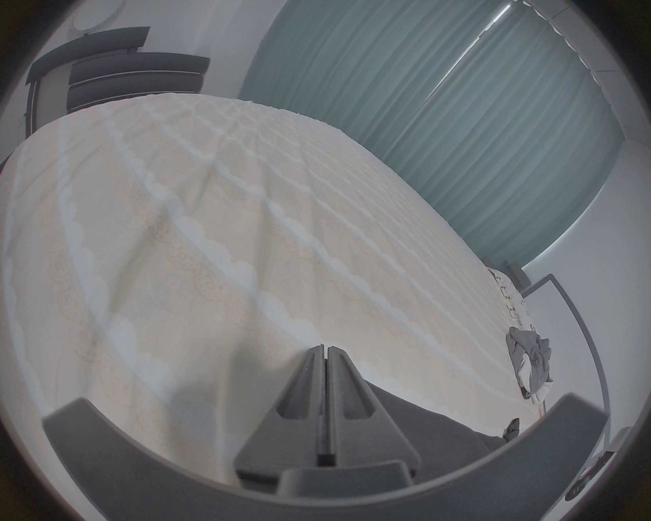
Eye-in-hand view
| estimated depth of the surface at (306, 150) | 0.343 m. |
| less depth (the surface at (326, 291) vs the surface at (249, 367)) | The surface at (249, 367). |
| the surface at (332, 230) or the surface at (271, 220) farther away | The surface at (332, 230). |
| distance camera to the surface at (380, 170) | 0.700 m. |
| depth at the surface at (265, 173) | 0.204 m. |
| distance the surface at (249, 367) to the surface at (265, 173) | 0.211 m. |
